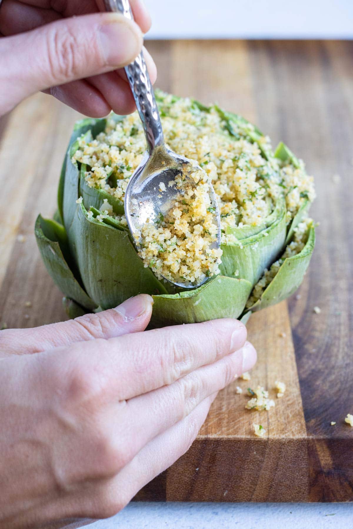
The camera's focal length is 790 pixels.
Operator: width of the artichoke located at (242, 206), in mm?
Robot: 112 millimetres.
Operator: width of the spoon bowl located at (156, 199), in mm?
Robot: 34 millimetres.
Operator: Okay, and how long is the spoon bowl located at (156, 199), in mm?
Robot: 55 millimetres.
